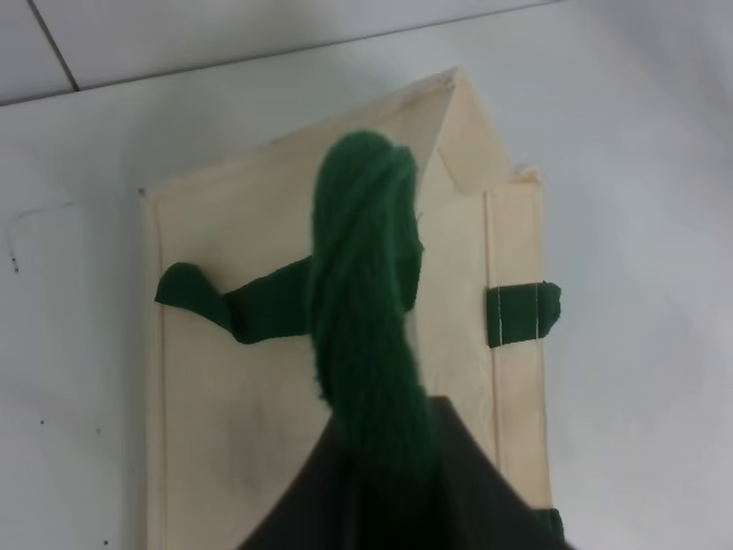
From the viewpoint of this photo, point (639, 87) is 53.2 cm away.
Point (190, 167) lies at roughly 46.7 cm from the camera.
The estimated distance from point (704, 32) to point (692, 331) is 23.9 cm.
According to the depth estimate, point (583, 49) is 53.1 cm from the camera.
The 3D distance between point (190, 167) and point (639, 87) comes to 33.8 cm.
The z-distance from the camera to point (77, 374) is 42.9 cm.
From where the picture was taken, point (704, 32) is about 55.0 cm away.
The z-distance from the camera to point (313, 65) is 49.7 cm.
